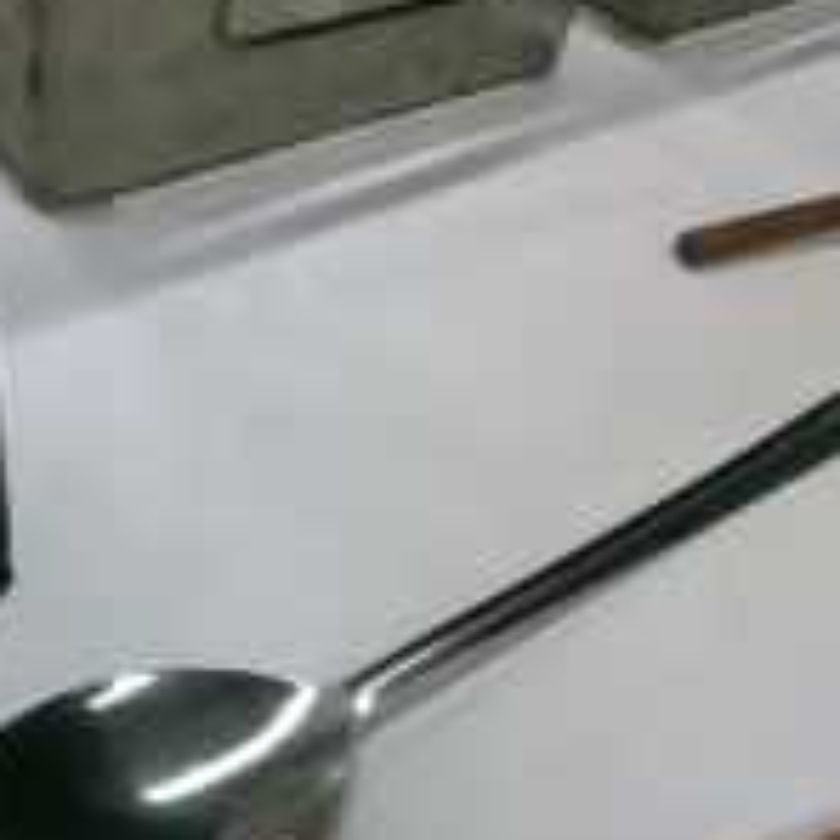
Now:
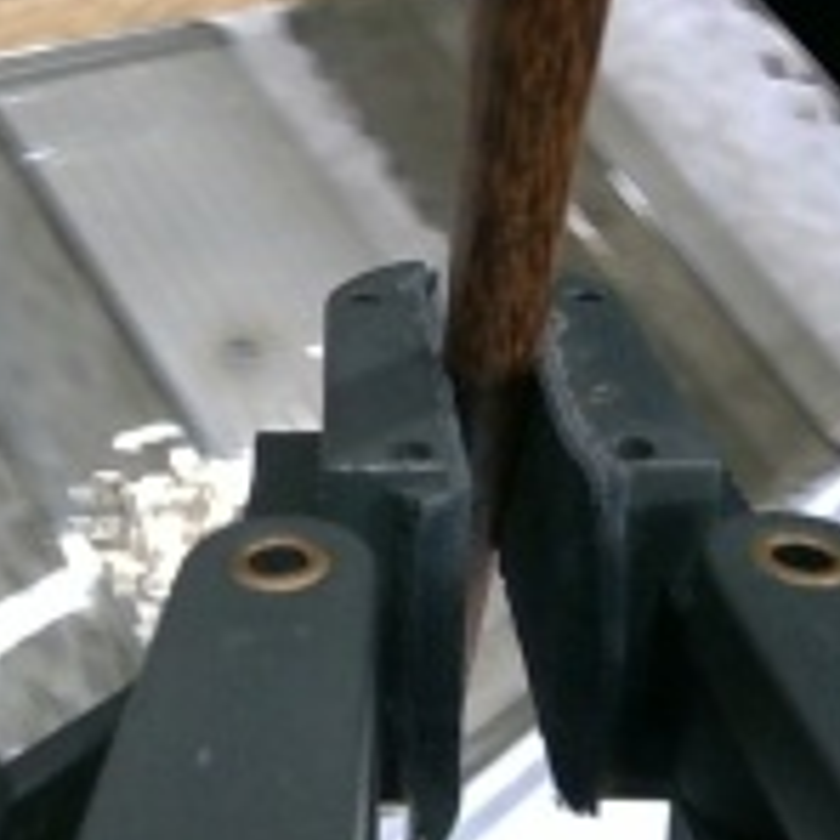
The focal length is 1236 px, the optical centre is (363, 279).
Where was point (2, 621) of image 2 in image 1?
out of view
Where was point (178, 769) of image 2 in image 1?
on the gripper
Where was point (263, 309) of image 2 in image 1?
out of view
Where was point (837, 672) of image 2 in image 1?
on the gripper
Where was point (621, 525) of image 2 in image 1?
on the gripper
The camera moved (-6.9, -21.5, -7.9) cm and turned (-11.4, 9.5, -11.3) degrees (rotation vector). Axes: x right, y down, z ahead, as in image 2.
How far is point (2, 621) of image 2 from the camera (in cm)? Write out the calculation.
Same point in image 1: out of view, so can't triangulate
Estimated depth ≈ 27.6 cm
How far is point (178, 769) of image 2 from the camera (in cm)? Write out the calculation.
Same point in image 1: it moves with the camera, so can't triangulate
Estimated depth ≈ 5.5 cm
